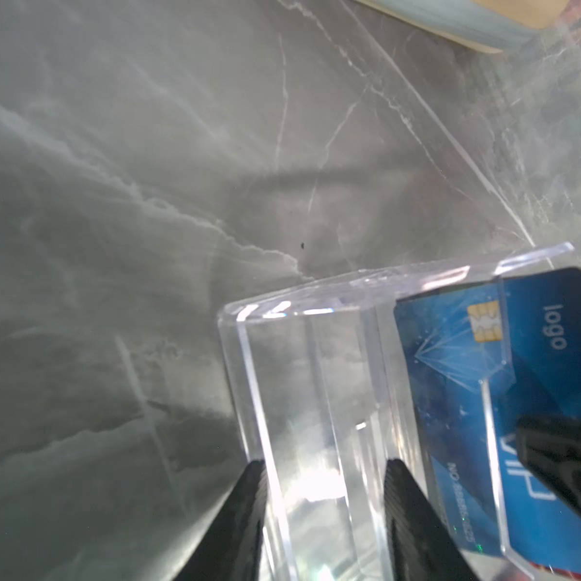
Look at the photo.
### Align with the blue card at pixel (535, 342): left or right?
right

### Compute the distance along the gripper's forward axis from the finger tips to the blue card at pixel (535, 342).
approximately 10 mm

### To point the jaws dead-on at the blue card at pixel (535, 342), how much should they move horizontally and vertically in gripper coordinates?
56 mm right / 37 mm up

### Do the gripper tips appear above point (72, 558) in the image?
yes

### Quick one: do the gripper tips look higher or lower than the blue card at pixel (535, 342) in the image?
lower

